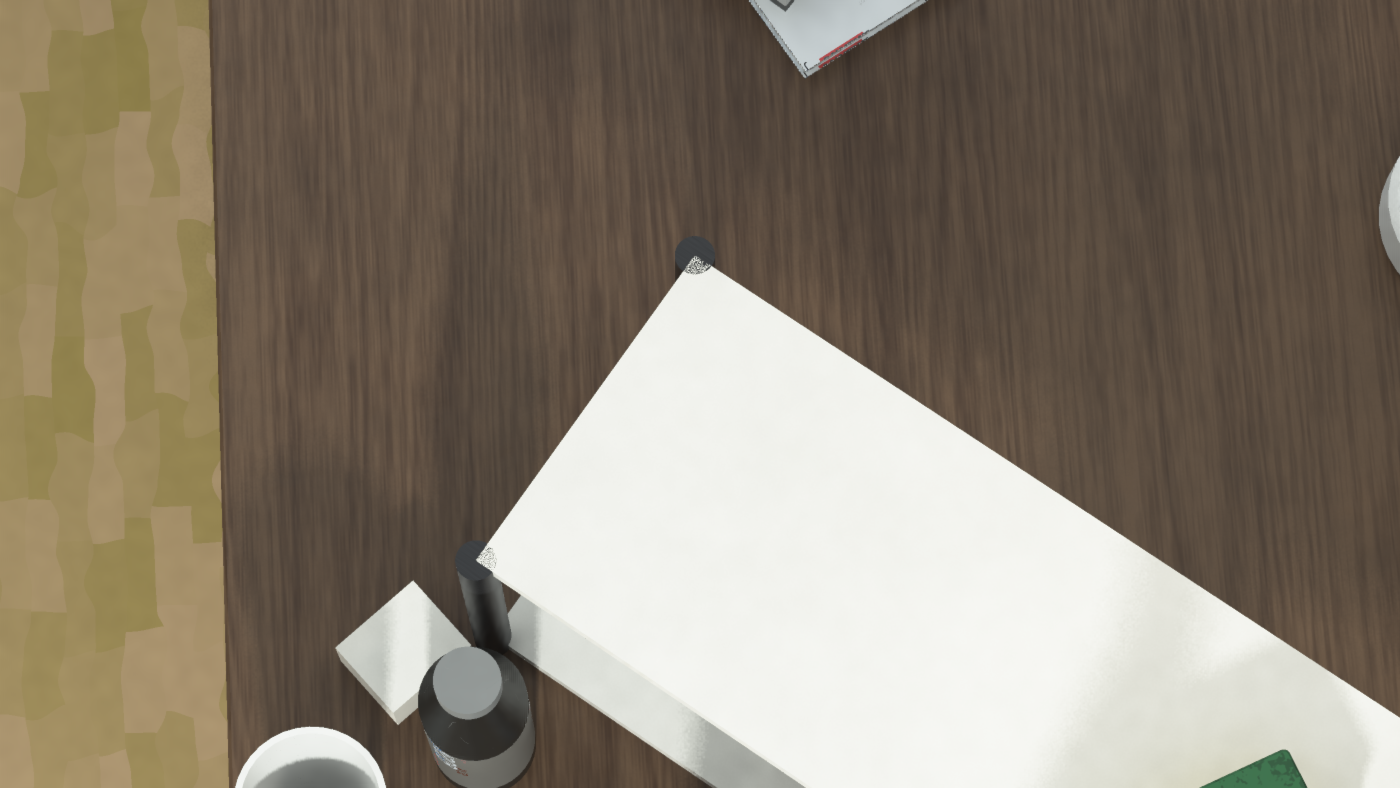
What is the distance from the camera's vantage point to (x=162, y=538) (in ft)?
8.342

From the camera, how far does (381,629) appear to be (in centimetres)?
183.4

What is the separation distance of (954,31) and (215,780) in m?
0.826

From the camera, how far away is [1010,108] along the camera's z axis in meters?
1.938

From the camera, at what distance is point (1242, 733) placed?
5.524 ft

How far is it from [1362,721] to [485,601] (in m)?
0.391

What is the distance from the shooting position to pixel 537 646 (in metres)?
1.856

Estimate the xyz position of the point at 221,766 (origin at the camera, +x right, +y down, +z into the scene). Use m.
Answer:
(-0.308, 0.240, 2.503)

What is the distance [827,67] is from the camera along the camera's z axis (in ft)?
6.375

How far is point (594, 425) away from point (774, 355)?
86mm

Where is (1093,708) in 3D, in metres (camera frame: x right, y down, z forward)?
(0.171, 0.136, 1.686)

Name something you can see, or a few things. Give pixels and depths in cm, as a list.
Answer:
- block [399,649]: 183.2 cm

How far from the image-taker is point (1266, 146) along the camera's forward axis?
6.343 ft

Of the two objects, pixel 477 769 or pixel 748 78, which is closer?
pixel 477 769

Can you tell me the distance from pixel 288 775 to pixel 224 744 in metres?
0.715

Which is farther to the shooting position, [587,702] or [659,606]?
[587,702]

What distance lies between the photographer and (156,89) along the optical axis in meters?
2.624

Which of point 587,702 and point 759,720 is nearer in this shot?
point 759,720
